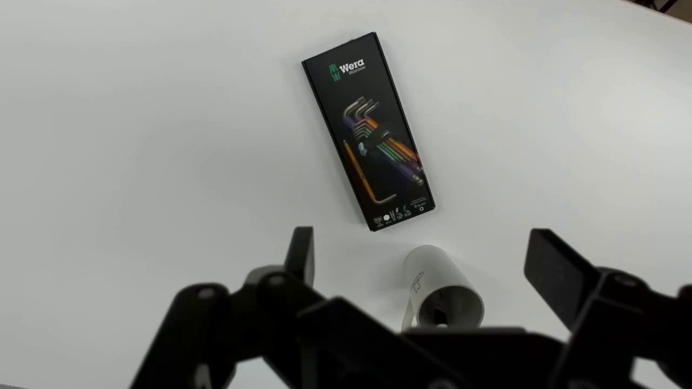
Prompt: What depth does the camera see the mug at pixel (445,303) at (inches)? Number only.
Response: 20.9

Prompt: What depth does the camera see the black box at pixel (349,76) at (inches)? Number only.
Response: 19.1

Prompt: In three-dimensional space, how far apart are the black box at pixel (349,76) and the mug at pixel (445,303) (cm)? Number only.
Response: 32.1

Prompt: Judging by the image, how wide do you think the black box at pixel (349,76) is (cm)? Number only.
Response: 9.5

